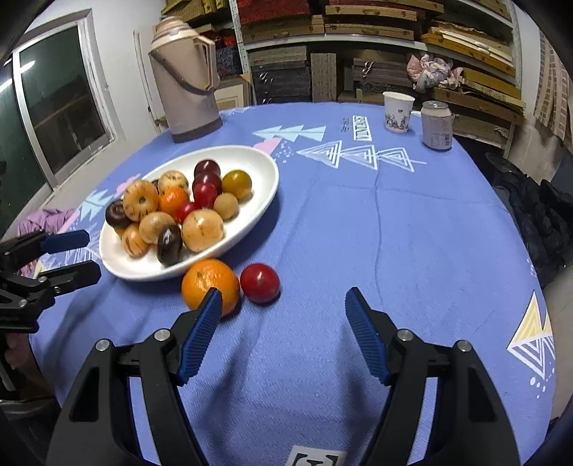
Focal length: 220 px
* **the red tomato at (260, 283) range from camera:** 16.0 centimetres.
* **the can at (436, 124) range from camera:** 29.3 centimetres.
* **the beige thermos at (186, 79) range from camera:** 40.7 centimetres.
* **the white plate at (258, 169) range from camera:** 29.2 centimetres.
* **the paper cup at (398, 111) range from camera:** 36.1 centimetres.
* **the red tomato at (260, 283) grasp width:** 3.0 centimetres.
